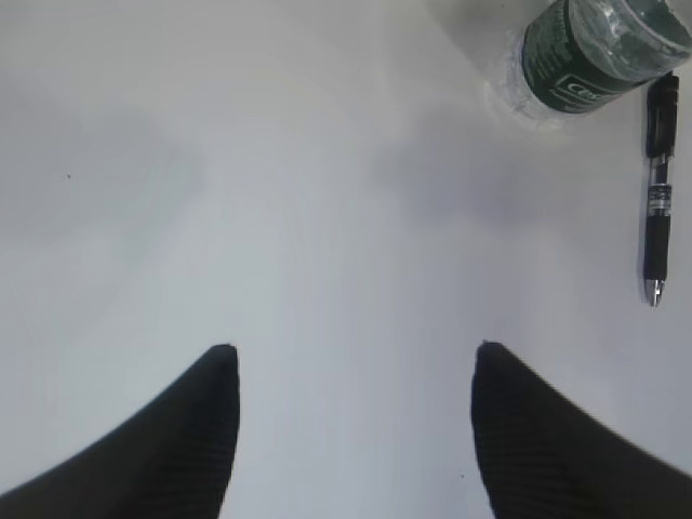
Where along the depth axis is the bottle seen at (606, 50), counting from the camera?
[a] 95 cm [b] 37 cm [c] 59 cm [d] 23 cm
[d]
Looking at this photo, what's the depth of the spot at (331, 368)?
[a] 53 cm [b] 31 cm
[b]
what depth is the spot at (104, 443) at
[a] 27 cm [b] 15 cm [c] 4 cm [d] 8 cm
[d]
How much extra depth does the spot at (127, 51) have over the spot at (214, 388)?
[a] 8 cm [b] 21 cm [c] 13 cm
[b]
